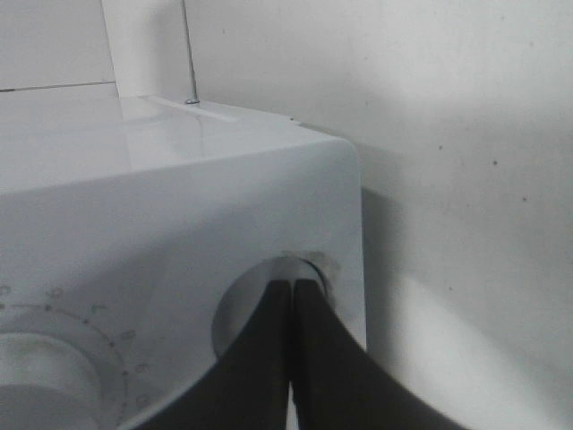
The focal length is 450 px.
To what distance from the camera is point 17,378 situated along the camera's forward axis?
8.1cm

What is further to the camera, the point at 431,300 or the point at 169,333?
the point at 431,300

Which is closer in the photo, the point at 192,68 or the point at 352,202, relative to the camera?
the point at 352,202

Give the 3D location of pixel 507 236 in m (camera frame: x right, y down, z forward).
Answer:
(0.051, 0.009, 0.104)

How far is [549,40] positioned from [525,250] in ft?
0.14

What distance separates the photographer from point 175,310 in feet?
0.35

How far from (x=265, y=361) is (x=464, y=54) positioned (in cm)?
8.2

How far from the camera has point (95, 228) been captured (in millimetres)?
95

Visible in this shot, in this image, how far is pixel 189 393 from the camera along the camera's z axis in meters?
0.07

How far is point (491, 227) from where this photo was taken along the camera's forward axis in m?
0.11

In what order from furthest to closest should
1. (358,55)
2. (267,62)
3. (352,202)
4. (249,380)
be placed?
(267,62) > (358,55) > (352,202) > (249,380)

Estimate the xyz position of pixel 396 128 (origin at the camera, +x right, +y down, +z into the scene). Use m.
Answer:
(0.032, -0.021, 0.133)

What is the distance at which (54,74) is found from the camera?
0.72 metres

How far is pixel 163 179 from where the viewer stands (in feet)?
0.32

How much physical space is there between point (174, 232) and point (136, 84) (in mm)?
542

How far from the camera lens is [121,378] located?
10.4cm

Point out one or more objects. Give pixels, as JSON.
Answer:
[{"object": "round knob", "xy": [246, 309]}]

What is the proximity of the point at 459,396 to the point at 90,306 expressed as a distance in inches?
4.00
